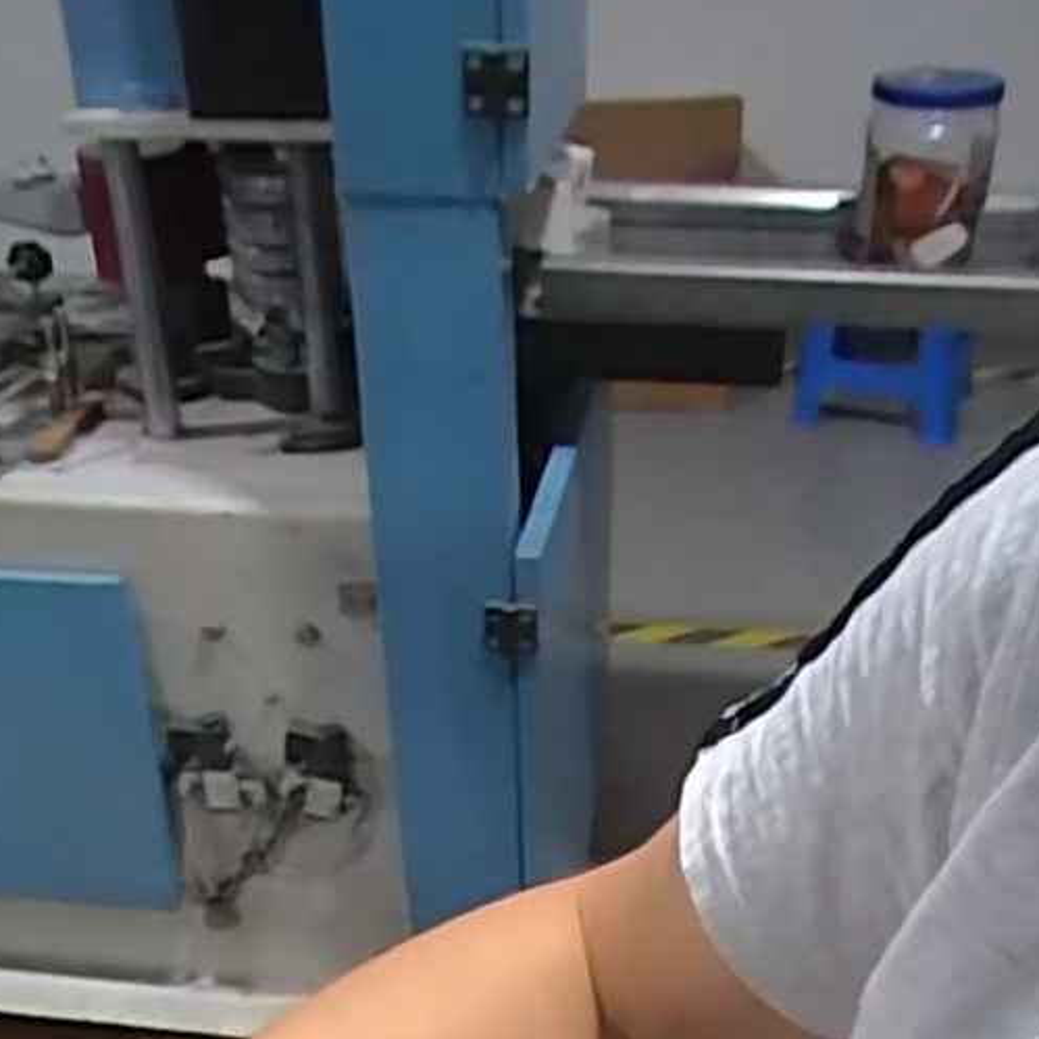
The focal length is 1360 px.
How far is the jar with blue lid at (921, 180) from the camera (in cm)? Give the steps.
Endpoints: (941, 66), (915, 268)
Real size ~ 19.6 cm
Size in pixels = sqrt((941 - 915)**2 + (268 - 66)**2) = 204 px
Depth = focal length * real size / size in pixels = 1360 * 19.6 / 204 = 130.7 cm
